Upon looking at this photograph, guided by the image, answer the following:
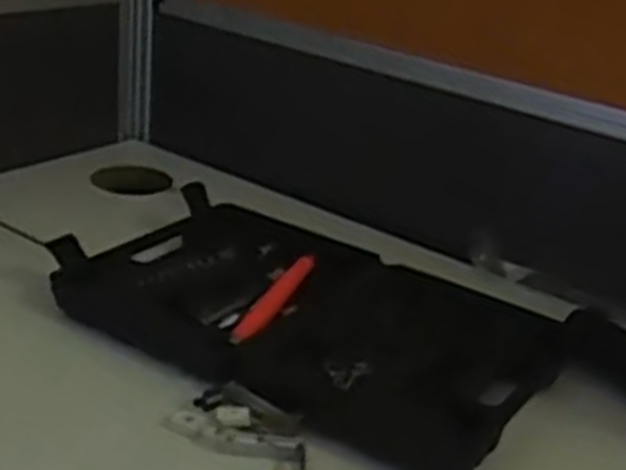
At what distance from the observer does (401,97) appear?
857 millimetres

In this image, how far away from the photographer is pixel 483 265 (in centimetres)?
80.5

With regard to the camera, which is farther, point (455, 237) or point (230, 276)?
point (455, 237)

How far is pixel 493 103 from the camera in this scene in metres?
0.781

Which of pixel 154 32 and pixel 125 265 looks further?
pixel 154 32

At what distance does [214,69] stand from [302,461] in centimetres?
52.9

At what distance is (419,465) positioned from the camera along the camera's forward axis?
574 mm

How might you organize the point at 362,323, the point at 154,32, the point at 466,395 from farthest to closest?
the point at 154,32 → the point at 362,323 → the point at 466,395

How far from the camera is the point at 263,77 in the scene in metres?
0.947

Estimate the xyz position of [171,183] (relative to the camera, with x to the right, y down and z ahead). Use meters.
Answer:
(-0.138, -0.050, 0.946)

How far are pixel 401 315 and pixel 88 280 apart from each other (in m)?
0.229

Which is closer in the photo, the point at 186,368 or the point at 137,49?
the point at 186,368

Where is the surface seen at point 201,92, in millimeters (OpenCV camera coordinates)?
(-118, -150, 1026)

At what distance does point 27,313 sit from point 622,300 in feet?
1.543

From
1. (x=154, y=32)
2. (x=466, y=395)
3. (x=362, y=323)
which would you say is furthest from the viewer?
(x=154, y=32)

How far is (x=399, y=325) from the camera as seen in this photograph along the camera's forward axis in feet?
2.272

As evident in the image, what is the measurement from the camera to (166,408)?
23.66 inches

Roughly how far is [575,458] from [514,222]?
24.1 cm

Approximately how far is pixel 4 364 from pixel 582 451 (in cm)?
38.3

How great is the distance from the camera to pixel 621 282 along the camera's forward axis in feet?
2.576

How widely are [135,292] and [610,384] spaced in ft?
1.098

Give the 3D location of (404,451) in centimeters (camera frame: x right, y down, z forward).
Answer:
(5.6, 13.3, 58.3)

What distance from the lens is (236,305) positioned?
693 millimetres
